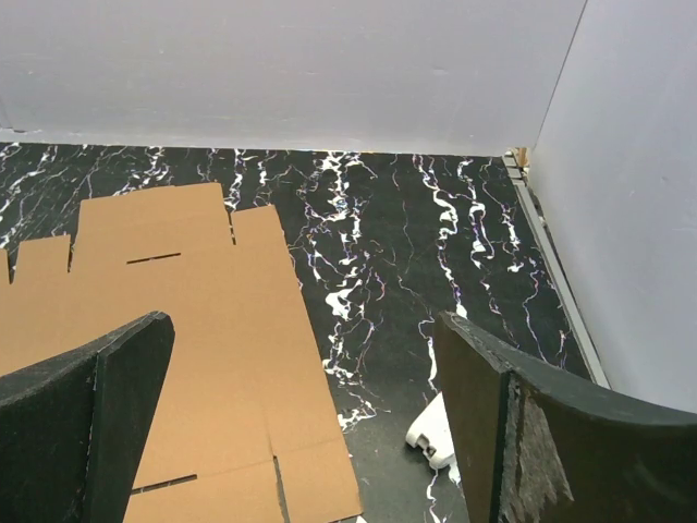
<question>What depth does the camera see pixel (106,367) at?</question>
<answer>It's 10cm away.</answer>
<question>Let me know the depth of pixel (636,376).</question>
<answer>The camera is 45cm from pixel (636,376).</answer>
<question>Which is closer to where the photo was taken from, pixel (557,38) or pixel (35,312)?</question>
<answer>The closer one is pixel (35,312).</answer>
